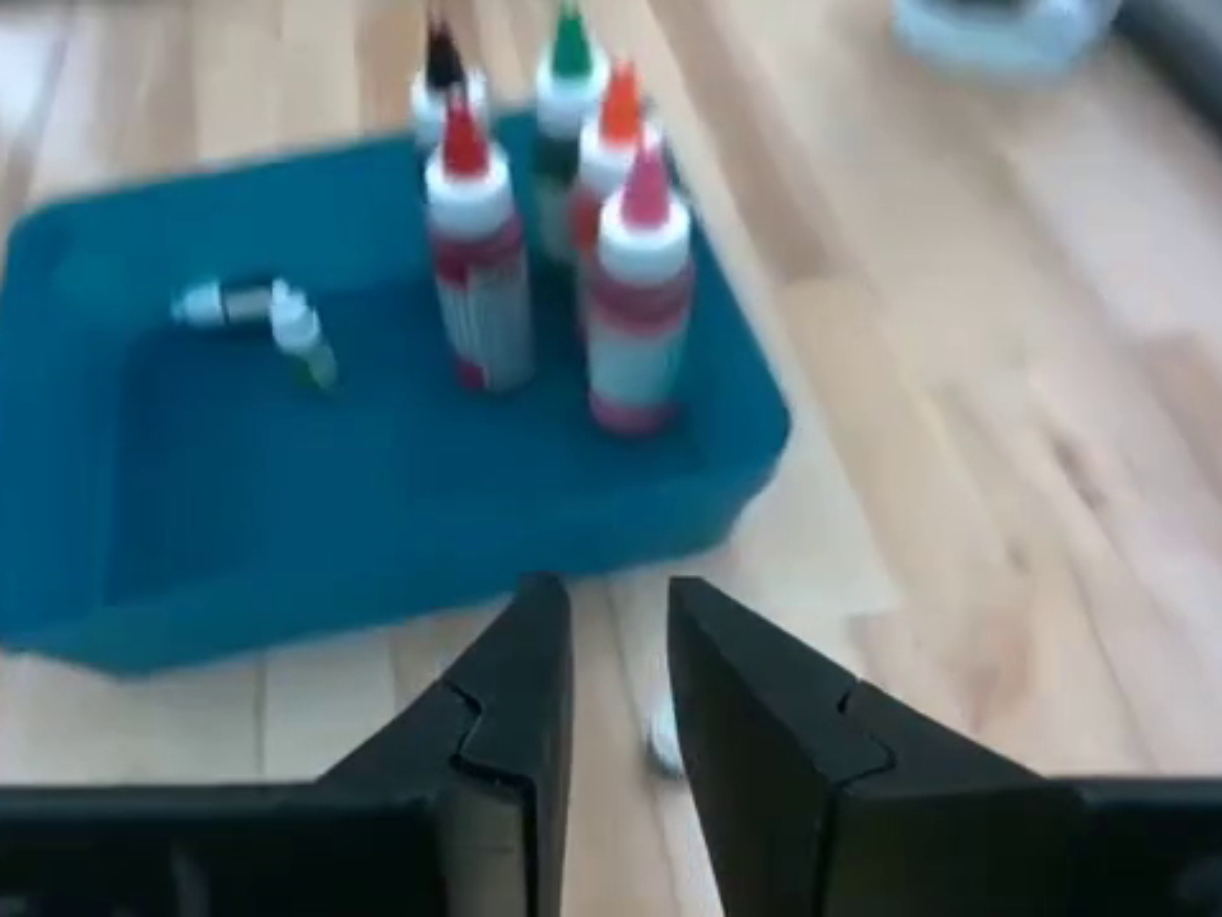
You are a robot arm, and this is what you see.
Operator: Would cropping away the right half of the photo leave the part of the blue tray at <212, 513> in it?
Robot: yes
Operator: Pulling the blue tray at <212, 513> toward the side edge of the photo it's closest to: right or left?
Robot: left
